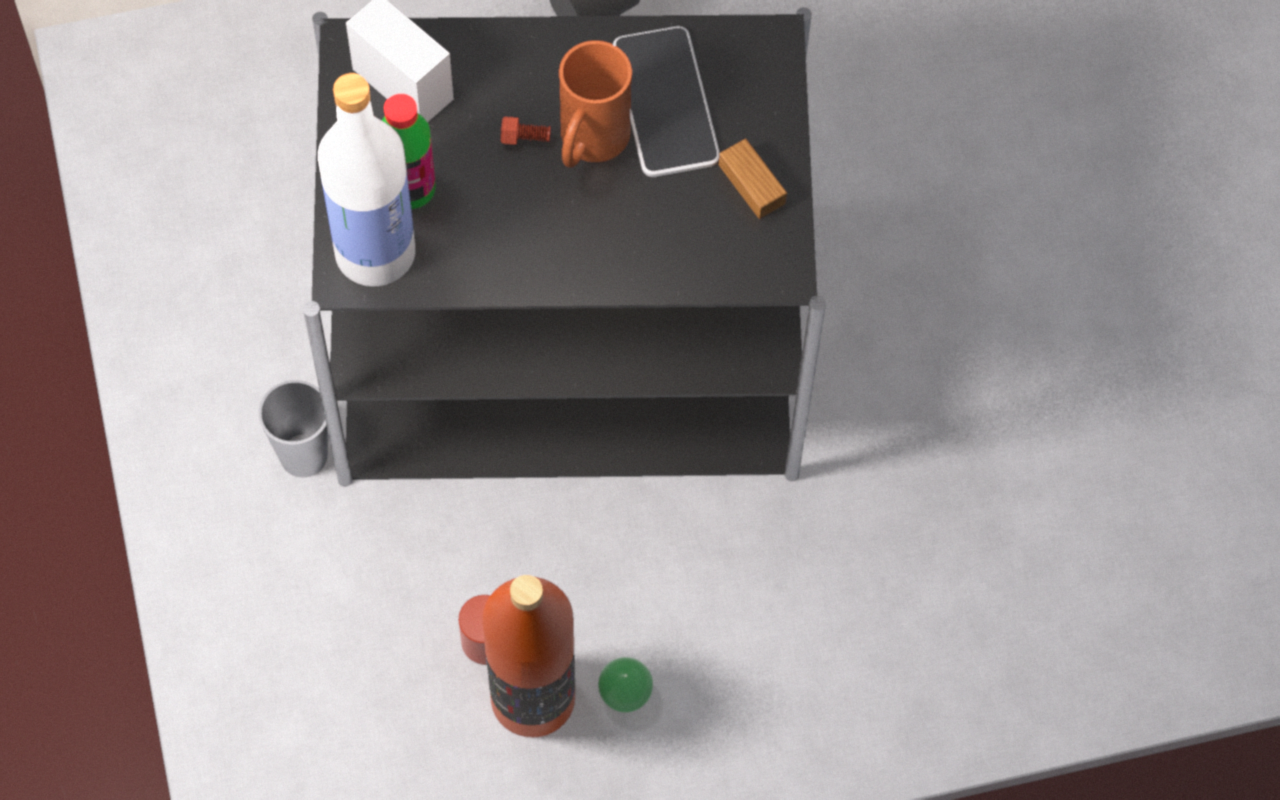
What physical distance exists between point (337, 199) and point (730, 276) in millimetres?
392

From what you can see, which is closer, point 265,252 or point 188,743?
point 188,743

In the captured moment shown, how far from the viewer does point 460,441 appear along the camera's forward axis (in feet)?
10.47

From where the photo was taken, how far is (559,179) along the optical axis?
112.58 inches

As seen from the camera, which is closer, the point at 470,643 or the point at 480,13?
the point at 470,643

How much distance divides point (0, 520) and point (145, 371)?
29.97 inches

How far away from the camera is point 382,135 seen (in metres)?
2.62

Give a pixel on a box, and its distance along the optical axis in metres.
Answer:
(400, 57), 2.812 metres

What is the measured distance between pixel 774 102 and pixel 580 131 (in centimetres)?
20.6

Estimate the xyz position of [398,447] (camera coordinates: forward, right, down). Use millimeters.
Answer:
(3186, -258, 51)

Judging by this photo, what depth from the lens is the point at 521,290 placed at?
281.0 cm

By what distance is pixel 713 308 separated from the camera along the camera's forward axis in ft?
9.95

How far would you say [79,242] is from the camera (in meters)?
3.29

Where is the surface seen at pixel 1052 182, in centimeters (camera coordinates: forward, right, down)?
(333.6, 46.2, -24.4)

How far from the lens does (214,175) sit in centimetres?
332.6

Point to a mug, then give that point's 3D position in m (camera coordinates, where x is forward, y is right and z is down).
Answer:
[594, 102], at (2.766, -0.042, -0.276)

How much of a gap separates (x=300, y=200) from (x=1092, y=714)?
1034mm

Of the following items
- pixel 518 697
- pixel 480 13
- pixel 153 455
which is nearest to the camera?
pixel 518 697

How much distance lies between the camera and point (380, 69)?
2.85 meters
